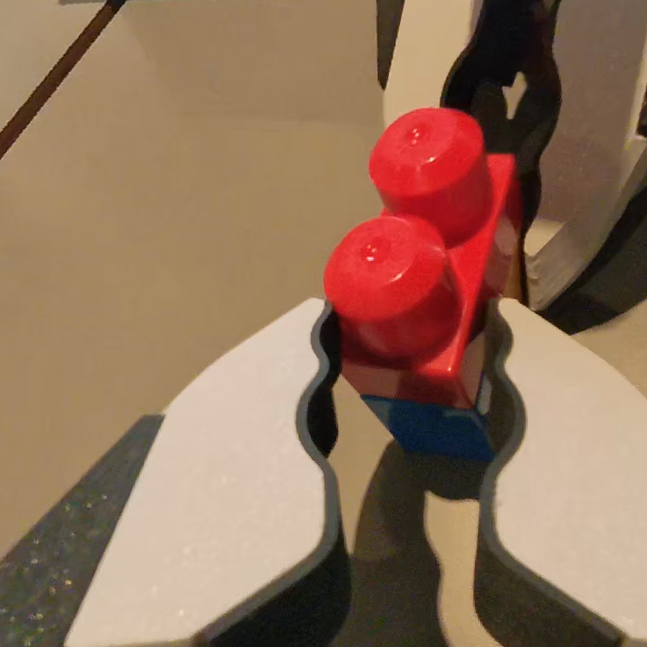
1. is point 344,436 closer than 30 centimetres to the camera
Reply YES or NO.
YES.
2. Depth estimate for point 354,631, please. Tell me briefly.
Roughly 15.5 centimetres.
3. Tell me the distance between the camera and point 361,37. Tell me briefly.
Close to 30.6 centimetres.
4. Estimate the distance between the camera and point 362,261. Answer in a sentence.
Its depth is about 12.0 centimetres.
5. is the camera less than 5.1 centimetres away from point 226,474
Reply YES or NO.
NO.
